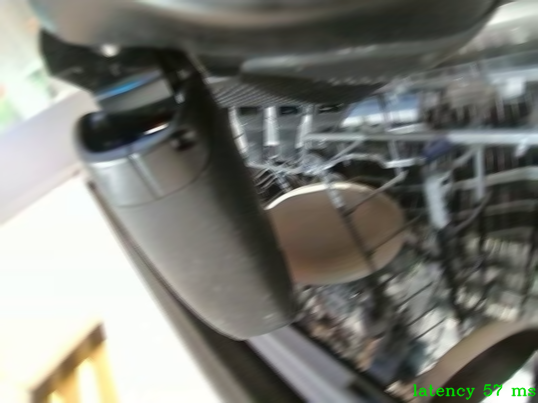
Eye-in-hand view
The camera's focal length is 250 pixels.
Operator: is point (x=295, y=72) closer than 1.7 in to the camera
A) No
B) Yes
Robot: A)
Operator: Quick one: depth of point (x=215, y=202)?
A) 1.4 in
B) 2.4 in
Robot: B)
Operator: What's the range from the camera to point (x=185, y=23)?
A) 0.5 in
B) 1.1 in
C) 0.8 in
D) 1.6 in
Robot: D)
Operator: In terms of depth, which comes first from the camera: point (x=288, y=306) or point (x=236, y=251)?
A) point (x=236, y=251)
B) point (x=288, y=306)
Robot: A)
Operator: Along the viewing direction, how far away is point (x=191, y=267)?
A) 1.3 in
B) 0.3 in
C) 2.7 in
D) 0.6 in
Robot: C)
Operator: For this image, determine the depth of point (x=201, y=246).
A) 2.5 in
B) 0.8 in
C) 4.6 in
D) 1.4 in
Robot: A)
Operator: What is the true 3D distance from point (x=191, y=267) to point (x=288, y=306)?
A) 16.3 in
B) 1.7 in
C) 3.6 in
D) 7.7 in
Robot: B)
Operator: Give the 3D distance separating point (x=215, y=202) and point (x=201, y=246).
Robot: 0.5 in
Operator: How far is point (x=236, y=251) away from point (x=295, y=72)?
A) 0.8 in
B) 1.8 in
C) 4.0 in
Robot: B)
